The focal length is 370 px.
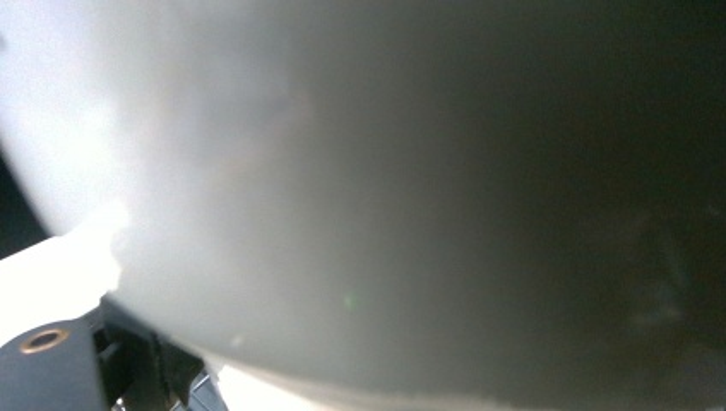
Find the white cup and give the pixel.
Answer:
(360,187)

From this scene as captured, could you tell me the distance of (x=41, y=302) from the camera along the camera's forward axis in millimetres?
360

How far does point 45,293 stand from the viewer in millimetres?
370

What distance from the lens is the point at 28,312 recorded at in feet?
1.15
